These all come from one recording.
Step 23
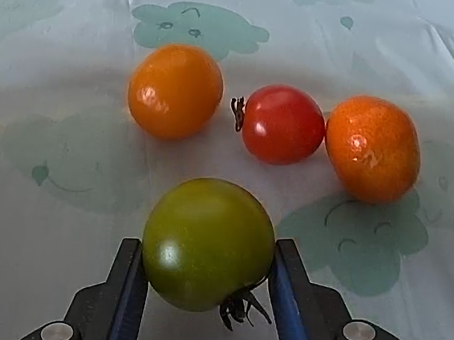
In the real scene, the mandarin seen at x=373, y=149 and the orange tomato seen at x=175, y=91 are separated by 0.072 m, point to point.
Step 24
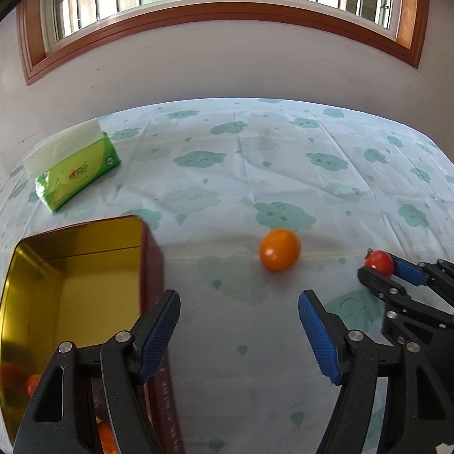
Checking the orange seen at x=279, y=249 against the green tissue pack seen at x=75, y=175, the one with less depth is the orange.
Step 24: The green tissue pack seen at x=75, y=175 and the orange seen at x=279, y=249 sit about 0.282 m from each other.
